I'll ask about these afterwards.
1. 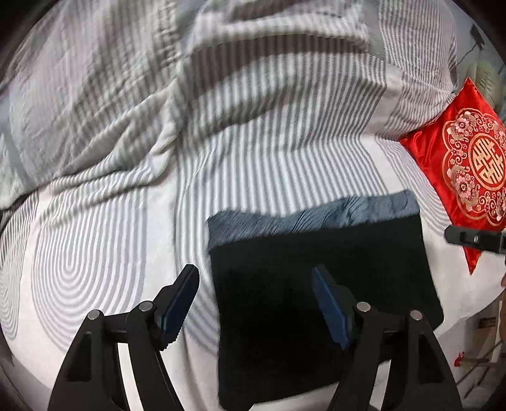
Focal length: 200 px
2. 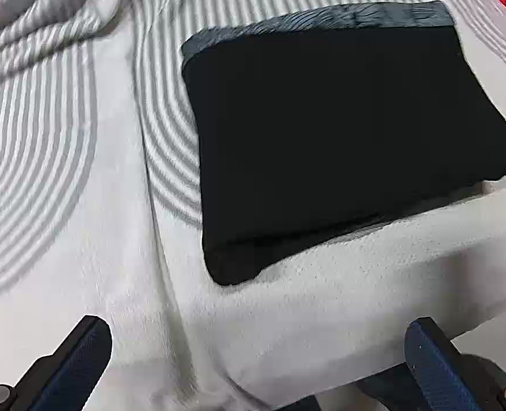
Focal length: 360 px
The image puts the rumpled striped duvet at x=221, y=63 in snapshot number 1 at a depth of 8.3 inches.
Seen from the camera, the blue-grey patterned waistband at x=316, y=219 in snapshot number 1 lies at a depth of 7.4 inches.
